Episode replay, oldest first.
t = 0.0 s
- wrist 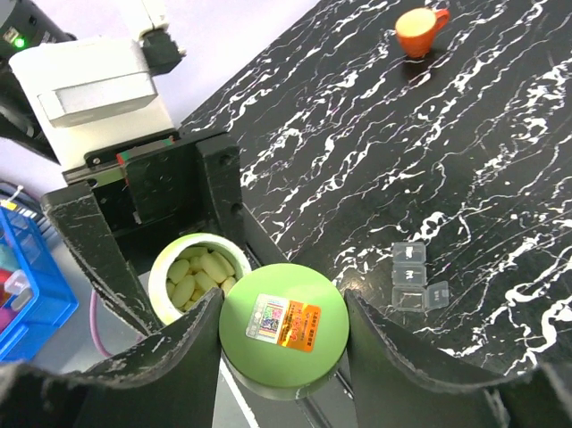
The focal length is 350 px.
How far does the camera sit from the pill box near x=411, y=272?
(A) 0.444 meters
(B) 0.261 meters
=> (A) 0.444 meters
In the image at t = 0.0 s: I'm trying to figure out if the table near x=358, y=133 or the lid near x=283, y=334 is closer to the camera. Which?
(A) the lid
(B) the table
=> (A) the lid
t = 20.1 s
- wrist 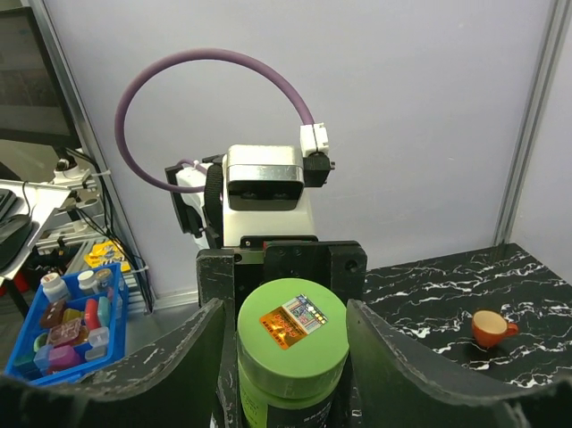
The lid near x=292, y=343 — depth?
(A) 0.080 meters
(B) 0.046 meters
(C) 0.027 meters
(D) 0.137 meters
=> (D) 0.137 meters
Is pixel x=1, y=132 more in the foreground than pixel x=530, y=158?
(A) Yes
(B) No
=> (A) Yes
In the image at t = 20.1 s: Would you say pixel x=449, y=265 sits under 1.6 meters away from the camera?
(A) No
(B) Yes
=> (B) Yes
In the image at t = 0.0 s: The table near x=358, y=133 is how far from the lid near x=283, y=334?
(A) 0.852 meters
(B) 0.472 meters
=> (B) 0.472 meters
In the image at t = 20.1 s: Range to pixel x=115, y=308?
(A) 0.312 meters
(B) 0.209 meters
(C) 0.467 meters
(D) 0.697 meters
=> (D) 0.697 meters
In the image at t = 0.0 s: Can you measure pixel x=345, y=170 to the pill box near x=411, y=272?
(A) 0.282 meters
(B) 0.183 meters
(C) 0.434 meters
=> (B) 0.183 meters
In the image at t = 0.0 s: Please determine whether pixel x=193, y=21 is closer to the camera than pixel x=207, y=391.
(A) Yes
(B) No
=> (B) No
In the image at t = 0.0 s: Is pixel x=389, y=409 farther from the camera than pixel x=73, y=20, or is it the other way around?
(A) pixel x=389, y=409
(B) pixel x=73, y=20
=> (B) pixel x=73, y=20
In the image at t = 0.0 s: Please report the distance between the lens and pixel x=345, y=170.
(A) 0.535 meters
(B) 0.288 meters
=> (A) 0.535 meters
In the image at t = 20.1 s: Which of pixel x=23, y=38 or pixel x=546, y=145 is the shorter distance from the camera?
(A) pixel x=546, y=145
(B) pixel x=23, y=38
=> (B) pixel x=23, y=38
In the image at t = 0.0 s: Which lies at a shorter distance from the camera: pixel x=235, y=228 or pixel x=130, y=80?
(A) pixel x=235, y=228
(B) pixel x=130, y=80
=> (B) pixel x=130, y=80
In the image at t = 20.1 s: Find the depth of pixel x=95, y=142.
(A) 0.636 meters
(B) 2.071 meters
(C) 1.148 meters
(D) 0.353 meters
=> (A) 0.636 meters
